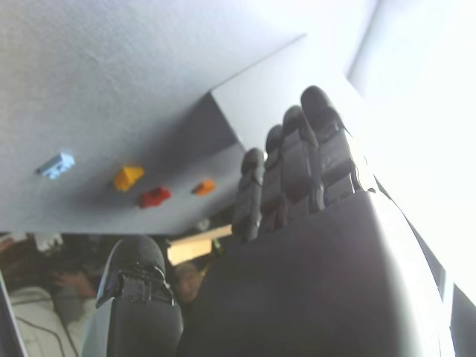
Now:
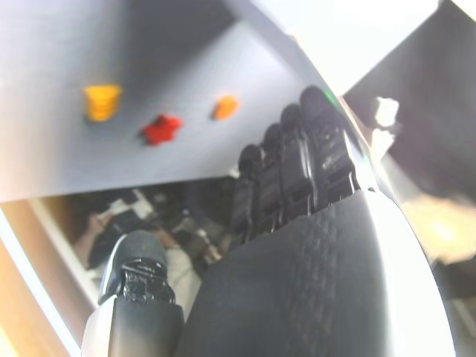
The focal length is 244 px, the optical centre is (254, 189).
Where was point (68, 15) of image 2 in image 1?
[143, 133]
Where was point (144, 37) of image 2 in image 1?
[178, 147]
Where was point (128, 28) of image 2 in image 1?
[171, 142]
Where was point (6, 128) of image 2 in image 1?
[54, 184]
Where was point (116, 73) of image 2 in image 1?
[148, 162]
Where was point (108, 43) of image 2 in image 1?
[155, 147]
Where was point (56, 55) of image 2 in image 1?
[121, 150]
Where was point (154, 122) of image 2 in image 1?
[152, 192]
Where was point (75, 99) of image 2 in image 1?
[112, 173]
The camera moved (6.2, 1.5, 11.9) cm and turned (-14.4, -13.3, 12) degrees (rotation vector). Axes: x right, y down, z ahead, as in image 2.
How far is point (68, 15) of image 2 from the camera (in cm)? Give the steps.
Match in image 1: (143, 133)
Lens distortion: too large to triangulate
Estimated depth ~ 19.2 cm
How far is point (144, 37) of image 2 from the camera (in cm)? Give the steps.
Match in image 1: (178, 147)
Lens distortion: small
Corrected for the turn = (178, 147) rotated by (14.4, 13.3, -12) degrees = (220, 95)
Shift in x = 220 - 144 = 76 px
Pixels from centre = 220 - 254 = -34 px
Depth = (focal length * move right - pixels from centre * move ahead) / shift = (244 * 6.2 - (-34) * 11.9) / 76 = (1512.8 - (-404.6)) / 76 = 1917.4 / 76 = 25.2 cm
